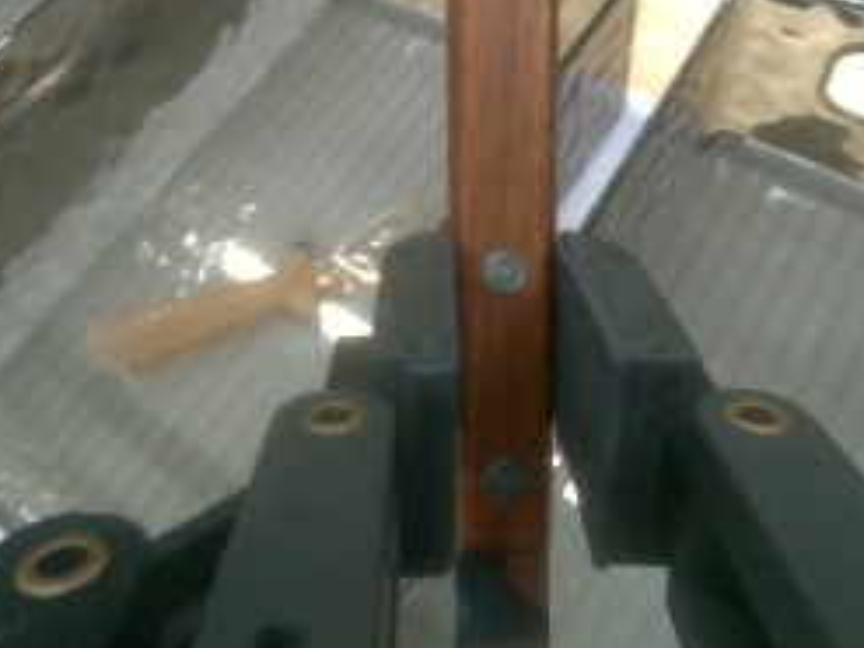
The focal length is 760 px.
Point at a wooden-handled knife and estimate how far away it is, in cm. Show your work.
Position in the image: (501, 68)
Edge pixels: (456, 250), (554, 250)
Size in pixels = 554 − 456 = 98 px
Physical size ≈ 1.1 cm
Depth = focal length × physical size / size in pixels = 760 × 1.1 / 98 = 8.5 cm
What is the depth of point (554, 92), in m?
0.086
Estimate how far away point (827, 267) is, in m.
0.268
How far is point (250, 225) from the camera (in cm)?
30.6
